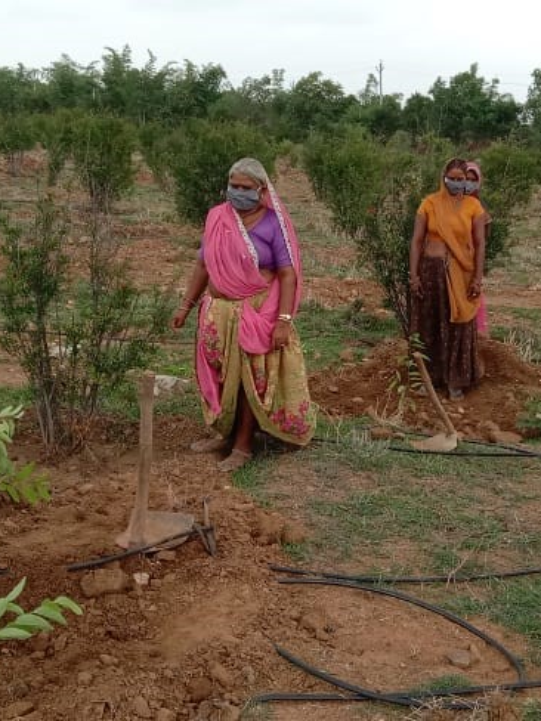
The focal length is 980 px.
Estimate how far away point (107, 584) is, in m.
3.41
